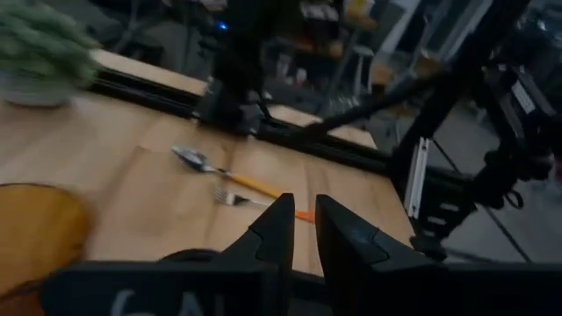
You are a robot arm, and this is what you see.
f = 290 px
I'd like the distance from the camera to the spoon at 196,160.
That's 45.2 centimetres.
Estimate, in the real 3D scene, the distance from pixel 363,111 to the fork at 233,197.
Close to 29.2 centimetres.
Estimate depth: pixel 363,111.
Roughly 53.5 centimetres from the viewpoint.
